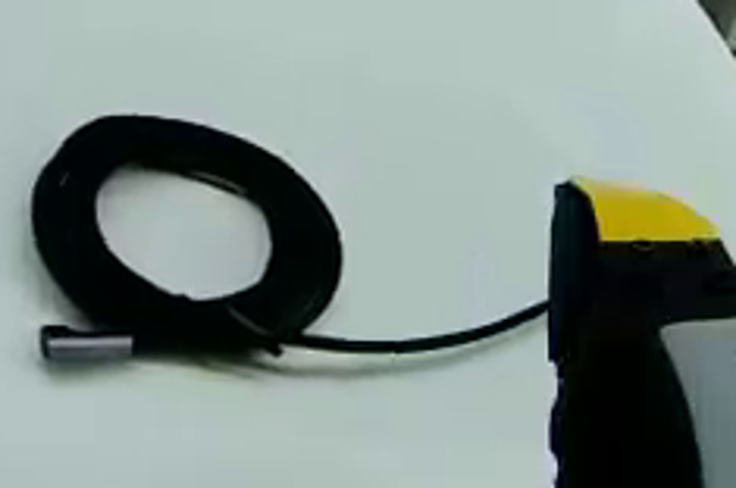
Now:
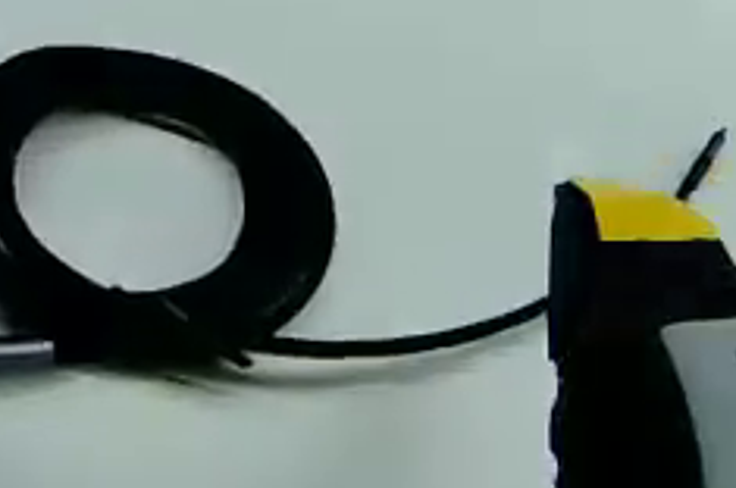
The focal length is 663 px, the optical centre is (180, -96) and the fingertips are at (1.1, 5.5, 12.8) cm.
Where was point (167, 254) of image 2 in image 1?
[215, 273]
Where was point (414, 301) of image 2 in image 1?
[409, 316]
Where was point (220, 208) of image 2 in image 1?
[253, 241]
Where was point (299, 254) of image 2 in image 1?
[316, 277]
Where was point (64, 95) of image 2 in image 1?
[129, 155]
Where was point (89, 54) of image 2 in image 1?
[147, 122]
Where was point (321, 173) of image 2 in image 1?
[329, 219]
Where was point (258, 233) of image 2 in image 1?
[283, 260]
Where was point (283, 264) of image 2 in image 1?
[305, 283]
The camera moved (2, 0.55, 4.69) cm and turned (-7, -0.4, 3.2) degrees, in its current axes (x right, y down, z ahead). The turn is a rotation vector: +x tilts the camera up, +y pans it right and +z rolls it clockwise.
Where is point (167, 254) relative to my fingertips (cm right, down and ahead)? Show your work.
Same point in image 1: (215, 273)
Lens distortion: too large to triangulate
Depth ≈ 14.3 cm
Right of the camera ≈ -0.3 cm
Down from the camera ≈ 8.4 cm
From the fingertips = (right, down, depth) - fingertips = (-0.3, 8.4, 14.3) - (1.1, 5.5, 12.8) = (-1.4, 2.9, 1.5) cm
Is that point where the fingertips would close? no
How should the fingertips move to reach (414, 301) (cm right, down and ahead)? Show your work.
Same point in image 1: (409, 316)
Lens distortion: too large to triangulate
Depth ≈ 13.3 cm
Right of the camera ≈ 5.7 cm
Down from the camera ≈ 9.7 cm
From the fingertips = (right, down, depth) - fingertips = (5.7, 9.7, 13.3) - (1.1, 5.5, 12.8) = (4.6, 4.2, 0.5) cm
Is that point where the fingertips would close? no
